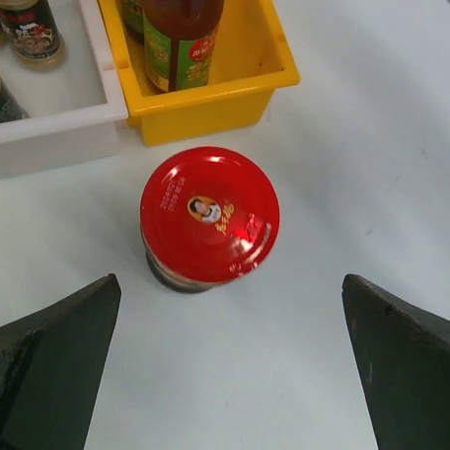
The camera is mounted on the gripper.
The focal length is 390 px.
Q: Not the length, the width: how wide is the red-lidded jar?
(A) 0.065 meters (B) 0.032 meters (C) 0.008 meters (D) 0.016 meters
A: (A) 0.065 meters
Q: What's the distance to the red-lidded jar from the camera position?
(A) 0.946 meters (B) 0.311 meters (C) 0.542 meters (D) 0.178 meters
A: (D) 0.178 meters
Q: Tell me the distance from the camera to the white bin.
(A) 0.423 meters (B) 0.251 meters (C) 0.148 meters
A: (B) 0.251 meters
